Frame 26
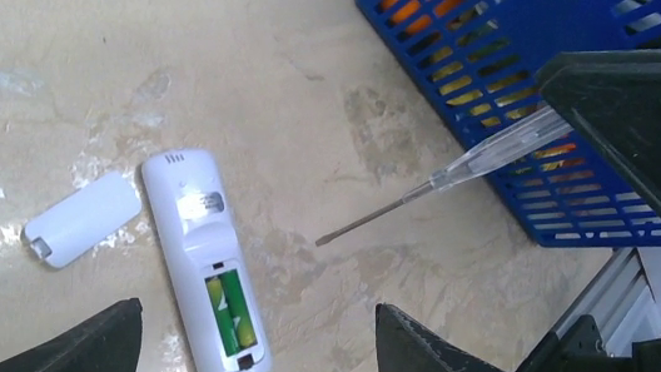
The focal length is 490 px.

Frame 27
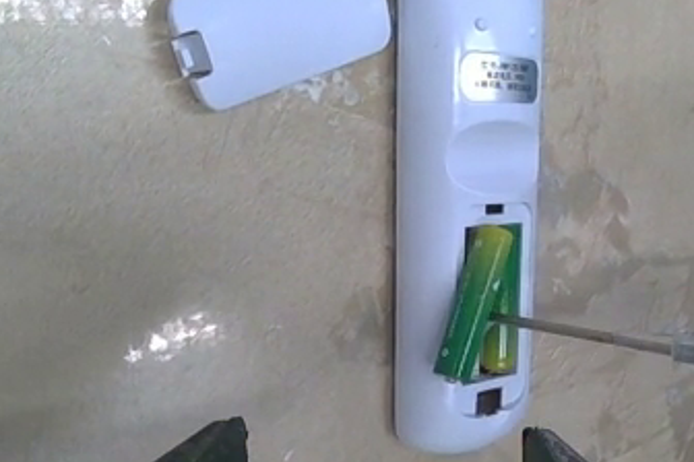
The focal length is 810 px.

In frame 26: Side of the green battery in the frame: left.
